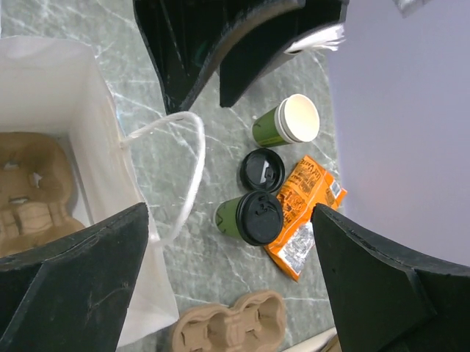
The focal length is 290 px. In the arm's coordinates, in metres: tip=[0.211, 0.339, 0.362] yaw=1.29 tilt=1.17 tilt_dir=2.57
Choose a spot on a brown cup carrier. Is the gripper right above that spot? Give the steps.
Brown cup carrier: at (29, 191)
Spot straight below the gripper: (108, 225)
Error right in the image ≈ -0.102 m
Error up in the image ≈ 0.041 m
Image right, in the arm's axes = (cos(yaw), sin(yaw)) = (cos(1.29), sin(1.29)) = (0.277, 0.961)
Image up, in the arm's axes = (-sin(yaw), cos(yaw)) = (-0.961, 0.277)
Move = error right · image right + error up · image up = -0.102 · (0.277, 0.961) + 0.041 · (-0.961, 0.277) = (-0.068, -0.087) m
Goal = tip + move = (0.211, 0.339) + (-0.068, -0.087) = (0.143, 0.252) m
Length of the move = √((-0.068)² + (-0.087)²) = 0.110 m
Lined up (within 0.02 m)? 0.110 ≥ 0.02, so no
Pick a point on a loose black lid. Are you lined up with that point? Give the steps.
Loose black lid: at (262, 171)
Spot straight below the gripper: (108, 225)
Error right in the image ≈ 0.278 m
Error up in the image ≈ 0.115 m
Image right, in the arm's axes = (cos(yaw), sin(yaw)) = (cos(1.29), sin(1.29)) = (0.277, 0.961)
Image up, in the arm's axes = (-sin(yaw), cos(yaw)) = (-0.961, 0.277)
Move = error right · image right + error up · image up = 0.278 · (0.277, 0.961) + 0.115 · (-0.961, 0.277) = (-0.034, 0.299) m
Goal = tip + move = (0.211, 0.339) + (-0.034, 0.299) = (0.177, 0.638) m
Length of the move = √((-0.034)² + 0.299²) = 0.301 m
Lined up (within 0.02 m)? 0.301 ≥ 0.02, so no
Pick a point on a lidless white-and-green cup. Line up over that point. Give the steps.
Lidless white-and-green cup: at (290, 121)
Spot straight below the gripper: (108, 225)
Error right in the image ≈ 0.261 m
Error up in the image ≈ 0.185 m
Image right, in the arm's axes = (cos(yaw), sin(yaw)) = (cos(1.29), sin(1.29)) = (0.277, 0.961)
Image up, in the arm's axes = (-sin(yaw), cos(yaw)) = (-0.961, 0.277)
Move = error right · image right + error up · image up = 0.261 · (0.277, 0.961) + 0.185 · (-0.961, 0.277) = (-0.105, 0.302) m
Goal = tip + move = (0.211, 0.339) + (-0.105, 0.302) = (0.106, 0.641) m
Length of the move = √((-0.105)² + 0.302²) = 0.320 m
Lined up already (within 0.02 m)? 0.320 ≥ 0.02, so no
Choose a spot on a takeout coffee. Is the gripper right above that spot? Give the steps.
Takeout coffee: at (253, 215)
Spot straight below the gripper: (108, 225)
Error right in the image ≈ 0.191 m
Error up in the image ≈ 0.017 m
Image right, in the arm's axes = (cos(yaw), sin(yaw)) = (cos(1.29), sin(1.29)) = (0.277, 0.961)
Image up, in the arm's axes = (-sin(yaw), cos(yaw)) = (-0.961, 0.277)
Move = error right · image right + error up · image up = 0.191 · (0.277, 0.961) + 0.017 · (-0.961, 0.277) = (0.037, 0.188) m
Goal = tip + move = (0.211, 0.339) + (0.037, 0.188) = (0.248, 0.527) m
Length of the move = √(0.037² + 0.188²) = 0.192 m
Lined up (within 0.02 m)? 0.192 ≥ 0.02, so no
